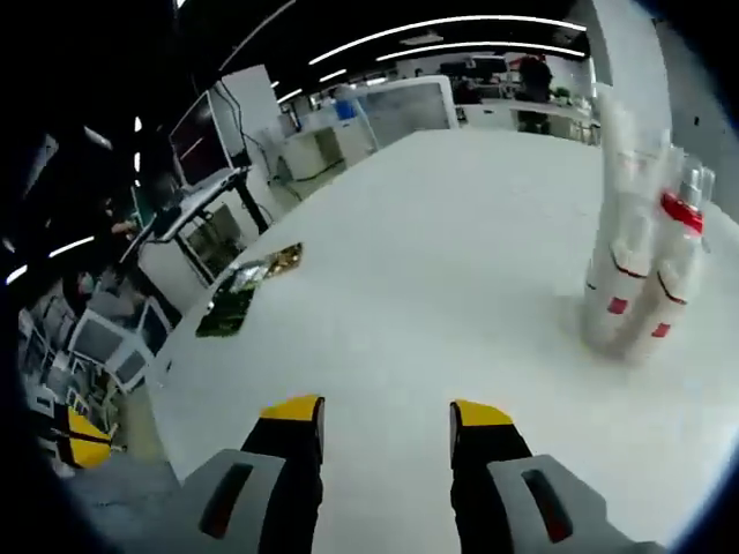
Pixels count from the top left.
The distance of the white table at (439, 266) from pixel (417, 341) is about 93 millimetres.
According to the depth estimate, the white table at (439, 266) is 254 millimetres from the camera.
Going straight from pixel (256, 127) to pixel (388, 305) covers 4520 millimetres.
